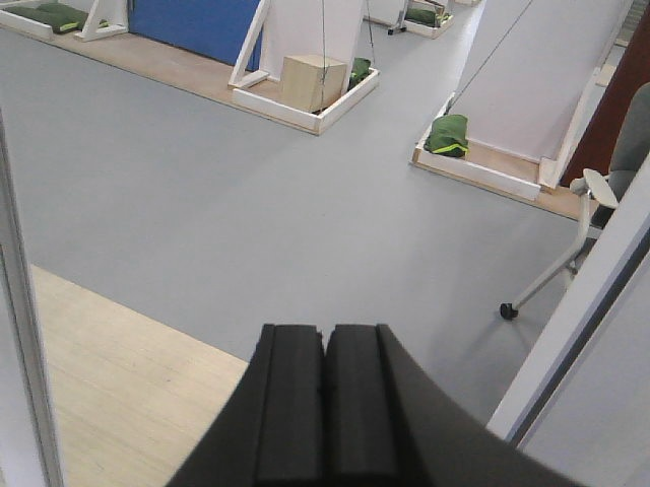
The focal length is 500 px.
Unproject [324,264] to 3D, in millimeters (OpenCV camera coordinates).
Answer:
(17, 136, 1773)

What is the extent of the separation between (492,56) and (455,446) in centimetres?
291.0

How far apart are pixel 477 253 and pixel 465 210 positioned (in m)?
0.327

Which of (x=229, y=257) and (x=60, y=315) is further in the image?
(x=229, y=257)

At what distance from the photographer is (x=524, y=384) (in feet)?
1.183

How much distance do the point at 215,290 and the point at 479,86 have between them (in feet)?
6.440

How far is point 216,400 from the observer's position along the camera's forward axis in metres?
1.241

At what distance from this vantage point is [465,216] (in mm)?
2238

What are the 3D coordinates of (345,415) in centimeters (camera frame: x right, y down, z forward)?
(0.4, 3.2, 8.3)

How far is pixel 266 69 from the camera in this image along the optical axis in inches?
124.46

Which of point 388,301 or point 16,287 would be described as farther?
point 388,301

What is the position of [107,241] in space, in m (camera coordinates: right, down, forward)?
(-0.705, 0.053, 1.677)

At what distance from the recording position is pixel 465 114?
9.411ft

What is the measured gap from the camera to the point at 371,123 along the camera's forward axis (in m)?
2.964

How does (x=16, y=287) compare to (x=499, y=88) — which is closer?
(x=16, y=287)

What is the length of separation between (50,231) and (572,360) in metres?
1.732

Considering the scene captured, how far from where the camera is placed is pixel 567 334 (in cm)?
30.6

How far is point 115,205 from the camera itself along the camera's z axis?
72.83 inches

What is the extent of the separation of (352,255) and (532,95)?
5.092 feet

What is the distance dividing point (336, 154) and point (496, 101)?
98.3cm

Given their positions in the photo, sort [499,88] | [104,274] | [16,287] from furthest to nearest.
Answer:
[499,88], [104,274], [16,287]

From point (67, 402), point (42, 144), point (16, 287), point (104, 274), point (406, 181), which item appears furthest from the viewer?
point (406, 181)

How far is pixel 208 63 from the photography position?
3.247m
